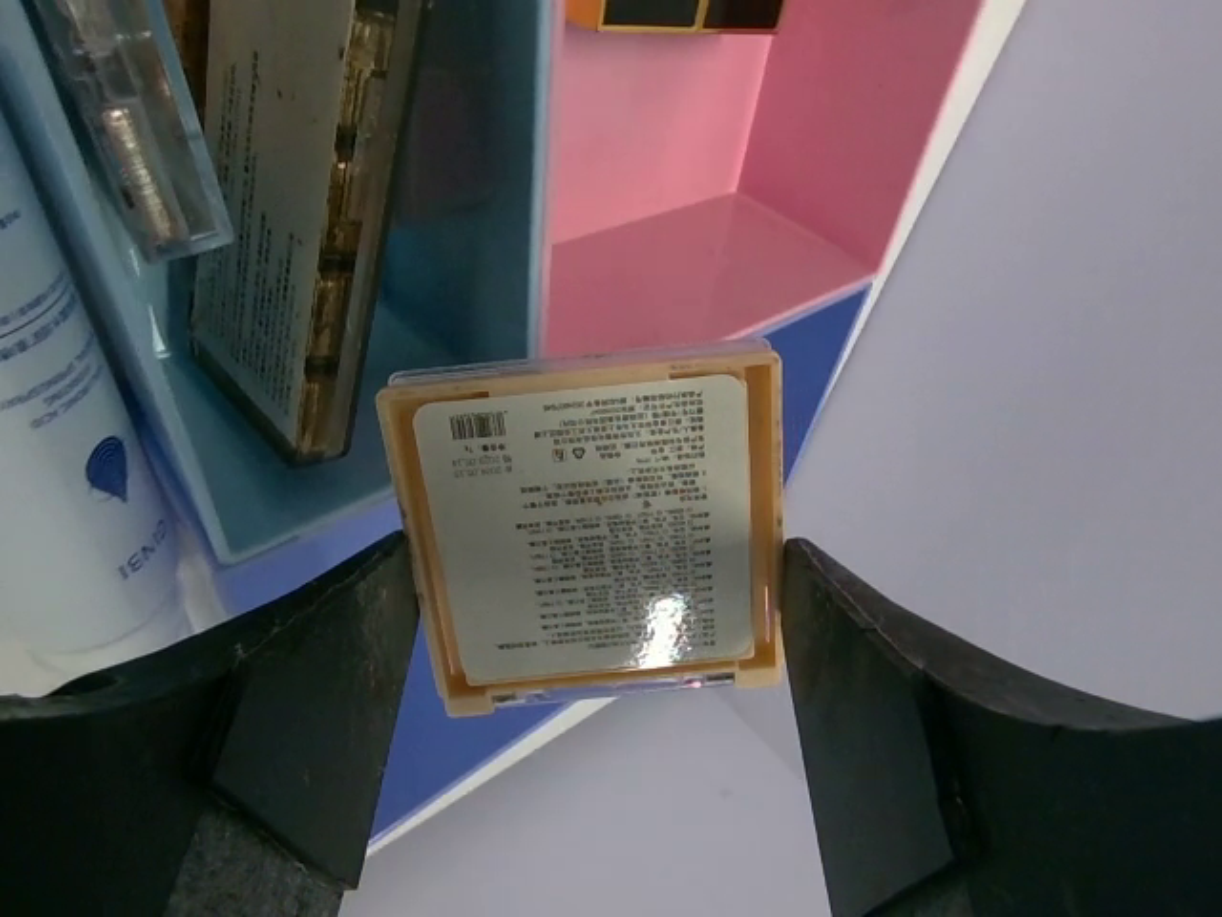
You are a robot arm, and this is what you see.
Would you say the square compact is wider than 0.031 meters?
yep
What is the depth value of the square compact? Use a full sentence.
The camera sees the square compact at a depth of 0.136 meters.
